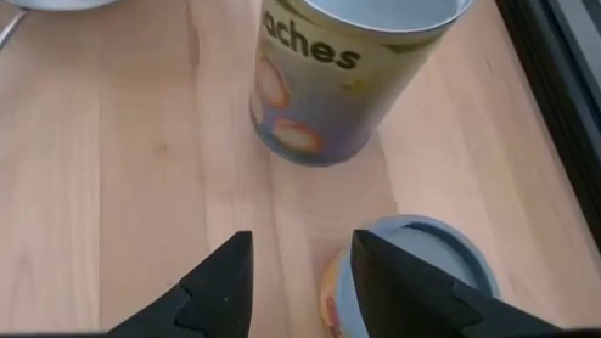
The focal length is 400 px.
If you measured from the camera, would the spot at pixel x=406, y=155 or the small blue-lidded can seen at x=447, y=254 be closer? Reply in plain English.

Going with the small blue-lidded can seen at x=447, y=254.

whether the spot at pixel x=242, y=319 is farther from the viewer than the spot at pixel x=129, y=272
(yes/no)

No

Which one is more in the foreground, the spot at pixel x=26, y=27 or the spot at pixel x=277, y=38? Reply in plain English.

Closer: the spot at pixel x=277, y=38

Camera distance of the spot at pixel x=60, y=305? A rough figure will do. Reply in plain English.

That's 16 centimetres.

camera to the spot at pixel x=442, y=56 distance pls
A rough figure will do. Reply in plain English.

About 25 centimetres from the camera.

